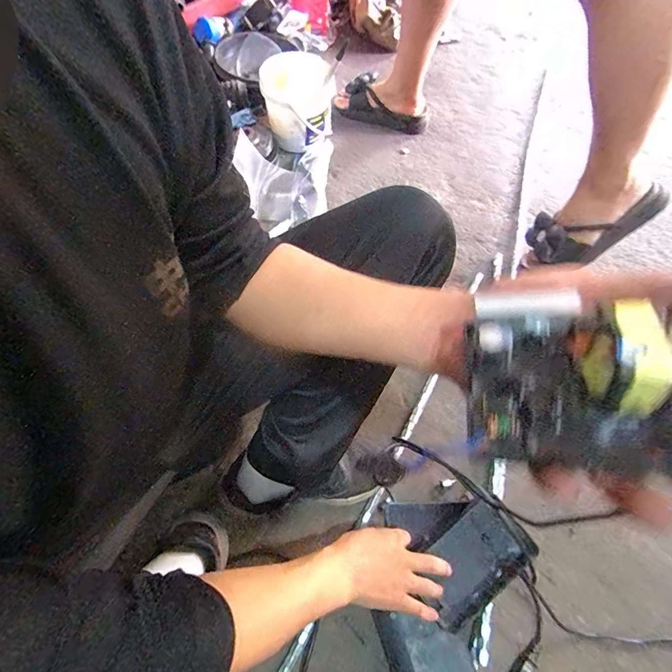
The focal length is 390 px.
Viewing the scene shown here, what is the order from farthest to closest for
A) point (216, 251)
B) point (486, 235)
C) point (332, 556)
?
point (486, 235) → point (332, 556) → point (216, 251)

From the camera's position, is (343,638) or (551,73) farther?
(551,73)

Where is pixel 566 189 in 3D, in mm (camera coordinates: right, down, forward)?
(531, -340, 921)

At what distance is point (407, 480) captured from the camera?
2.123 ft

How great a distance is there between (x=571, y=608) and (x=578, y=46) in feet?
4.187

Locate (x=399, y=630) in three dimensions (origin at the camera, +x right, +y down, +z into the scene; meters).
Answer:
(0.079, 0.377, 0.505)

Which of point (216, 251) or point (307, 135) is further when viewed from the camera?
point (307, 135)

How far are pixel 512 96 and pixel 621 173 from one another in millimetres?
593

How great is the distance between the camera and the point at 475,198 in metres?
0.911

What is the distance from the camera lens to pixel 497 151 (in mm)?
988

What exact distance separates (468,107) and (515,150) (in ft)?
0.592

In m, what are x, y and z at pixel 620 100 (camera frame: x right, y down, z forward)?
(0.404, -0.337, 0.571)

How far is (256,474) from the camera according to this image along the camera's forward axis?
0.523 m

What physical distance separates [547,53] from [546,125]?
0.754ft

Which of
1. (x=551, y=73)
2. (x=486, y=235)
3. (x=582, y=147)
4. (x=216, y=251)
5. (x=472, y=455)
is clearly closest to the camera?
(x=216, y=251)

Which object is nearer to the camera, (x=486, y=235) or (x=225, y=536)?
(x=225, y=536)

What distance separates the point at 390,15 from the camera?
3.620ft

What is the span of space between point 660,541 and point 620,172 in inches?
22.51

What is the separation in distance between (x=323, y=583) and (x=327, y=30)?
137.6 centimetres

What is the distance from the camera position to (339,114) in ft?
3.309

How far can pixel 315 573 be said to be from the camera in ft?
1.380

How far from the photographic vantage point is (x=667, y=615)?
0.578 meters

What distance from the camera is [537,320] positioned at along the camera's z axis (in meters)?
0.201
